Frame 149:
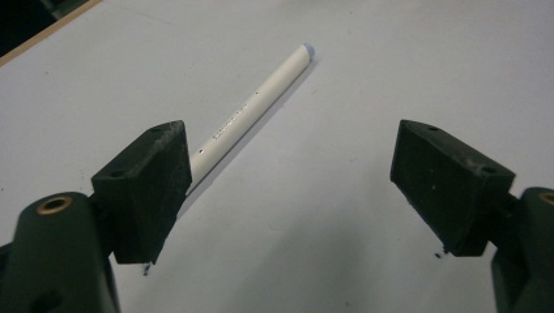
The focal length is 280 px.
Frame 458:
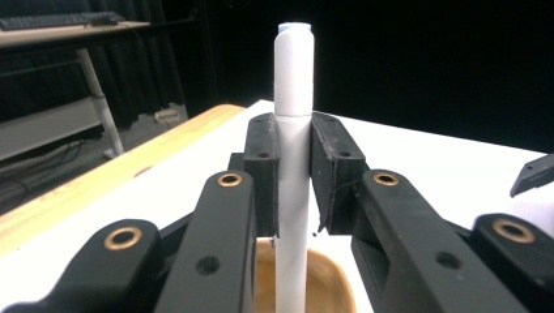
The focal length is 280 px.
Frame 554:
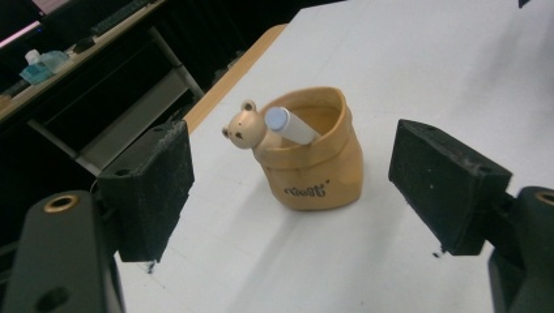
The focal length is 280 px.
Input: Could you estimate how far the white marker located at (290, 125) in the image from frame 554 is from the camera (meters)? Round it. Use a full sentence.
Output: The depth of the white marker located at (290, 125) in the image from frame 554 is 0.13 metres.
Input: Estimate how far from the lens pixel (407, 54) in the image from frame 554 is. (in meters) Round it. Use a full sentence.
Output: Seen from the camera, pixel (407, 54) in the image from frame 554 lies at a depth of 0.33 metres.
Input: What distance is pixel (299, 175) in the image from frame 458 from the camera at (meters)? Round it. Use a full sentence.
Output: The camera is separated from pixel (299, 175) in the image from frame 458 by 0.10 metres.
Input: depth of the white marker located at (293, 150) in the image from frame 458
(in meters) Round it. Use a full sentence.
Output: The distance between the lens and the white marker located at (293, 150) in the image from frame 458 is 0.10 metres.
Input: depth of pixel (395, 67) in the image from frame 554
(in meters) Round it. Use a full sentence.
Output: Relative to the camera, pixel (395, 67) in the image from frame 554 sits at a depth of 0.32 metres.
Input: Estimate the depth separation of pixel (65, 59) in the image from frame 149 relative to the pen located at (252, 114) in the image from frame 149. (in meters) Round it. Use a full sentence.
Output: Relative to the pen located at (252, 114) in the image from frame 149, pixel (65, 59) in the image from frame 149 is further back by 0.12 metres.
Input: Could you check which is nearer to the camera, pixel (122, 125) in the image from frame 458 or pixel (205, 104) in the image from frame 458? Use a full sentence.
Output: Depth-wise, of pixel (122, 125) in the image from frame 458 and pixel (205, 104) in the image from frame 458, the nearer is pixel (205, 104) in the image from frame 458.
